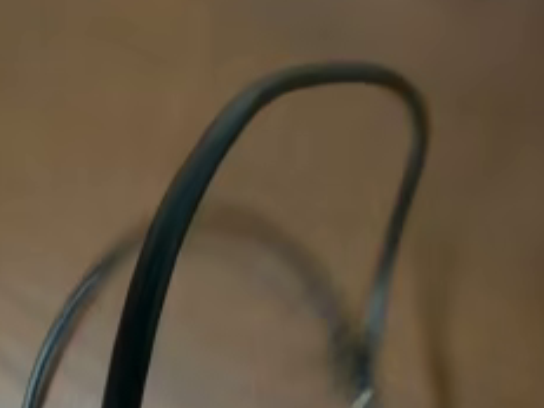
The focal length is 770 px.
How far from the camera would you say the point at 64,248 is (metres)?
0.331 metres

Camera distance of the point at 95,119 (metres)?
0.339 metres

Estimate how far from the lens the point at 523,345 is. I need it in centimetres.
32.0 centimetres

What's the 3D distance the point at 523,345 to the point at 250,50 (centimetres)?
16.2 centimetres

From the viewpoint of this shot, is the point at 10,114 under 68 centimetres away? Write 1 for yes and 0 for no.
1

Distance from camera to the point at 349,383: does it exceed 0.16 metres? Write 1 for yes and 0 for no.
1

